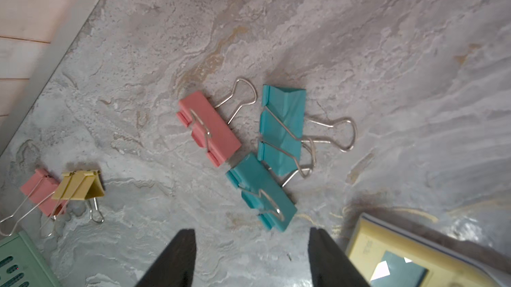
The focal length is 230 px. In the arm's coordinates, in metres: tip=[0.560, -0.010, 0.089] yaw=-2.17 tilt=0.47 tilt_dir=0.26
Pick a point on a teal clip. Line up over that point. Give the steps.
Teal clip: pixel (263, 195)
Going straight down, the gripper lands at: (290, 175)
Offset right in the picture ≈ -0.017 m
Offset up in the picture ≈ -0.013 m
Picture right, in the arm's axes = (cos(yaw), sin(yaw)) = (cos(-2.17), sin(-2.17)) = (-0.564, -0.826)
Picture up, in the arm's axes = (-sin(yaw), cos(yaw)) = (0.826, -0.564)
Move = offset right * picture right + offset up * picture up = -0.017 * (-0.564, -0.826) + (-0.013) * (0.826, -0.564) = (-0.001, 0.021) m
Goal = tip + move = (0.560, -0.010) + (-0.001, 0.021) = (0.559, 0.011) m
Distance to move = sqrt((-0.001)^2 + 0.021^2) = 0.021 m
Lined up to begin with (within 0.02 m)? 0.021 >= 0.02, so no
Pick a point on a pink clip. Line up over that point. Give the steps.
Pink clip: pixel (41, 185)
Going straight down, the gripper lands at: (290, 175)
Offset right in the picture ≈ -0.278 m
Offset up in the picture ≈ -0.053 m
Picture right, in the arm's axes = (cos(yaw), sin(yaw)) = (cos(-2.17), sin(-2.17)) = (-0.564, -0.826)
Picture up, in the arm's axes = (-sin(yaw), cos(yaw)) = (0.826, -0.564)
Move = offset right * picture right + offset up * picture up = -0.278 * (-0.564, -0.826) + (-0.053) * (0.826, -0.564) = (0.113, 0.260) m
Goal = tip + move = (0.560, -0.010) + (0.113, 0.260) = (0.673, 0.250) m
Distance to move = sqrt(0.113^2 + 0.260^2) = 0.283 m
Lined up to begin with (within 0.02 m)? 0.283 >= 0.02, so no
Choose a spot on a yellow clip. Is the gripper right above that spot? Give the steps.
Yellow clip: pixel (80, 186)
Going straight down, the gripper lands at: (290, 175)
Offset right in the picture ≈ -0.206 m
Offset up in the picture ≈ -0.040 m
Picture right, in the arm's axes = (cos(yaw), sin(yaw)) = (cos(-2.17), sin(-2.17)) = (-0.564, -0.826)
Picture up, in the arm's axes = (-sin(yaw), cos(yaw)) = (0.826, -0.564)
Move = offset right * picture right + offset up * picture up = -0.206 * (-0.564, -0.826) + (-0.040) * (0.826, -0.564) = (0.083, 0.193) m
Goal = tip + move = (0.560, -0.010) + (0.083, 0.193) = (0.643, 0.183) m
Distance to move = sqrt(0.083^2 + 0.193^2) = 0.210 m
Lined up (within 0.02 m)? 0.210 >= 0.02, so no
